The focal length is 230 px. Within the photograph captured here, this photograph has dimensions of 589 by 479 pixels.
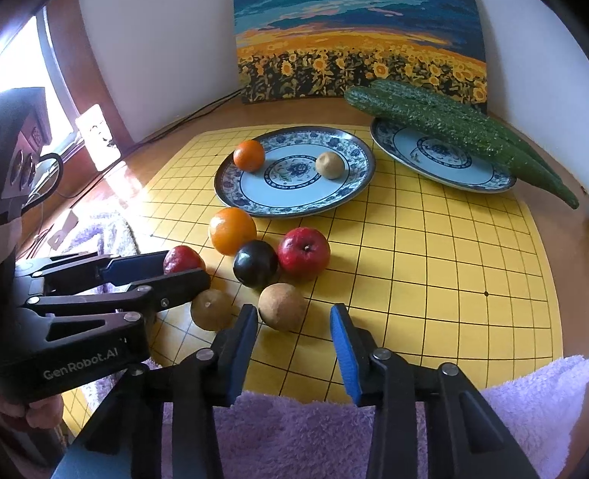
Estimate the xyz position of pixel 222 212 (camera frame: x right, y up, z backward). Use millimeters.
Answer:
(-49, 19, -152)

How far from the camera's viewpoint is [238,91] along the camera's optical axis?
0.448 meters

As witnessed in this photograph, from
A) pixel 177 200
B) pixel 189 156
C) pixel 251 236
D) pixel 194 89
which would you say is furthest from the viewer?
pixel 194 89

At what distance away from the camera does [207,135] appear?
332 mm

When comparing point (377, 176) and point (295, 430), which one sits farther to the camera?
point (377, 176)

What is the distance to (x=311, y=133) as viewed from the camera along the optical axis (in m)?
0.247

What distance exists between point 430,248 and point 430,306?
0.044m

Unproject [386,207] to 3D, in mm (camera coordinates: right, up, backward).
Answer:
(73, 26, -174)

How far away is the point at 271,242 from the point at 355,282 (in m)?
0.067

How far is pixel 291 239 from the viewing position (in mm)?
130

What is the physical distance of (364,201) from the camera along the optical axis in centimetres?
18.0

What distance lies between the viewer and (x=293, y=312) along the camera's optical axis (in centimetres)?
11.4

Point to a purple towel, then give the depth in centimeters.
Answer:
[294,443], 6.9 centimeters

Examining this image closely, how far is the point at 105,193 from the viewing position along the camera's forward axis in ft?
1.012

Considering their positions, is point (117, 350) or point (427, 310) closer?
point (117, 350)

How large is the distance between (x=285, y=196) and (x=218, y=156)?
0.456ft

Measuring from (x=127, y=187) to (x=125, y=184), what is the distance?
21mm

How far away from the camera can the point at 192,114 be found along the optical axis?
0.445m

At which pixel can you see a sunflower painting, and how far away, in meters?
(355, 59), 0.315 meters
